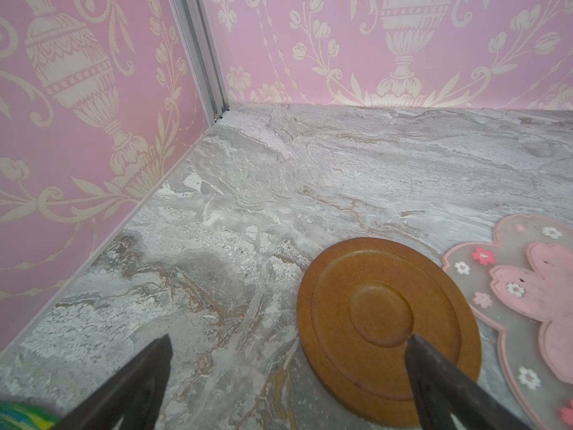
Prompt: i need the depth for point column 368, row 79
Report lengths in centimeters.
Response: Roughly 38.2 centimeters.

Prompt: How far into the scene is point column 218, row 305, counting from the camera in centimeters?
Response: Point column 218, row 305 sits about 18.0 centimeters away.

Prompt: what's the real distance point column 216, row 296 to point column 218, row 305
Report lengths in centimeters.
Response: About 0.7 centimeters.

Prompt: Report the depth difference of point column 128, row 35 with respect to point column 441, row 392. Report lengths in centimeters.
Response: I'd say 22.2 centimeters.

Prompt: Estimate the distance from the camera to point column 216, row 296. Report lengths in centimeters.
Response: Its depth is about 18.5 centimeters.

Prompt: From where this photo was taken, how far away is point column 217, row 311 in centimeters?
Response: It's 17.7 centimeters away.

Prompt: distance from point column 121, row 217 to point column 217, row 311 in centimeters?
Response: About 22.9 centimeters, straight-line.

Prompt: What distance separates point column 121, row 217 from the camera in centimeters?
Response: Looks like 31.9 centimeters.

